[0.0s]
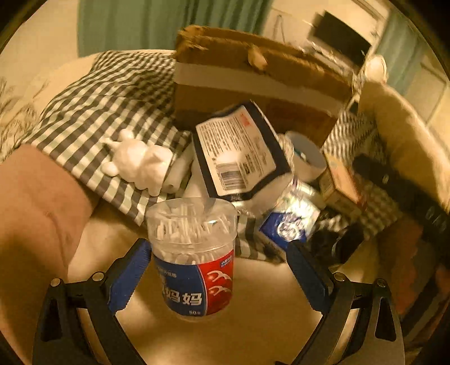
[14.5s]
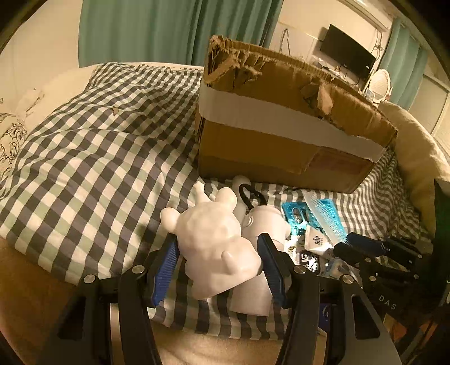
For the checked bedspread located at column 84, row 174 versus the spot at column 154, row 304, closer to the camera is the spot at column 154, row 304.
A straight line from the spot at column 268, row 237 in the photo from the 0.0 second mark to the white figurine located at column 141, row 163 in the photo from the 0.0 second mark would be 143 millimeters long.
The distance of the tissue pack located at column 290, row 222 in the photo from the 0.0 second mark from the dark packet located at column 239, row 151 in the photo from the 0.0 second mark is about 90 millimeters.
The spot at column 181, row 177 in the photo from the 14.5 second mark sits 169 millimeters from the camera.
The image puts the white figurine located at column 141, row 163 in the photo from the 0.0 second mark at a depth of 151 millimeters.
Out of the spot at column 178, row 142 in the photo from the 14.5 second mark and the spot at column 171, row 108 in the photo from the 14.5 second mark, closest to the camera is the spot at column 178, row 142 in the photo from the 14.5 second mark.
